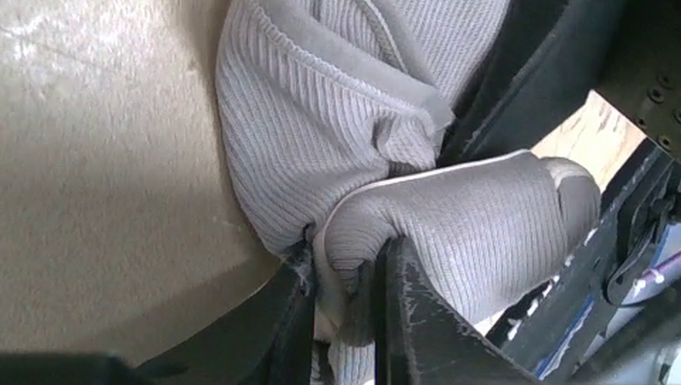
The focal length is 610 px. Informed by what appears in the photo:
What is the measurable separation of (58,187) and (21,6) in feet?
0.10

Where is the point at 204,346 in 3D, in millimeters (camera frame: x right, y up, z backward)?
(-18, -21, -87)

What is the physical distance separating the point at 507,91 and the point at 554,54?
16 mm

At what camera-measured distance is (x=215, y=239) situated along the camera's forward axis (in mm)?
135

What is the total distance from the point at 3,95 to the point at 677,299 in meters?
0.14

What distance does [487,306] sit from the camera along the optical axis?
162 millimetres

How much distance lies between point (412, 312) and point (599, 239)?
0.30 metres

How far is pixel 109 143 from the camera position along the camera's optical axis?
0.11 meters

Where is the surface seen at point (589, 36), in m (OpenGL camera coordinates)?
(0.067, 0.042, -0.156)

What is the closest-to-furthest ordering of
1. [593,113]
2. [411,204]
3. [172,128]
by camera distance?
[172,128] < [411,204] < [593,113]

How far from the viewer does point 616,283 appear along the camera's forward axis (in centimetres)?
40.6

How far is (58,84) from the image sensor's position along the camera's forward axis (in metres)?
0.10

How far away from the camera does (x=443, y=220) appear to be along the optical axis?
0.481 feet

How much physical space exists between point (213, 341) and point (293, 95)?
0.183ft

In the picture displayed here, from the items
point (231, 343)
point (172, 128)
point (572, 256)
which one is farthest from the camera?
point (572, 256)

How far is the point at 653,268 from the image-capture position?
461 mm

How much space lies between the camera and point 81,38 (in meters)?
0.10

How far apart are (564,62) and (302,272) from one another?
9.3 centimetres

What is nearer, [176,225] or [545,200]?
[176,225]

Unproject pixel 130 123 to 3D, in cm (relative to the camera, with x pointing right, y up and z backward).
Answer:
(-3.7, 1.2, -11.0)

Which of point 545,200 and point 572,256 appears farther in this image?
point 572,256

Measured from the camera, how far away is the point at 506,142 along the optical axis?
0.17 metres
